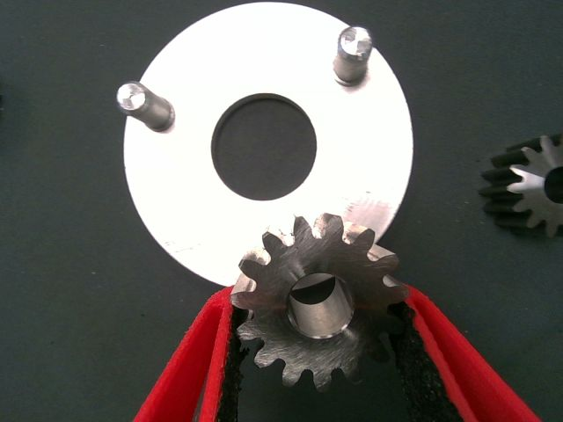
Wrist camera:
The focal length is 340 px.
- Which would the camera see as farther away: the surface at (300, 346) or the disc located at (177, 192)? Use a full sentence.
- Measured from the camera, the farther of the surface at (300, 346) and the disc located at (177, 192) is the disc located at (177, 192).
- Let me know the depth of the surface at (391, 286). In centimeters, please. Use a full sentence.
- In this image, the depth of the surface at (391, 286) is roughly 7.8 centimeters.
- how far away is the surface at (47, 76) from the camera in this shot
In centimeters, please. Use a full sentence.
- The surface at (47, 76) appears at a camera distance of 17.2 centimeters.
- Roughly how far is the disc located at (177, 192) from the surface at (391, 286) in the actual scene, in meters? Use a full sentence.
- The distance of the disc located at (177, 192) from the surface at (391, 286) is about 0.117 meters.
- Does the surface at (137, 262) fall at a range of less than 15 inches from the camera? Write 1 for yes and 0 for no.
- 1
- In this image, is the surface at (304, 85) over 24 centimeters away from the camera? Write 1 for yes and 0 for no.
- 0
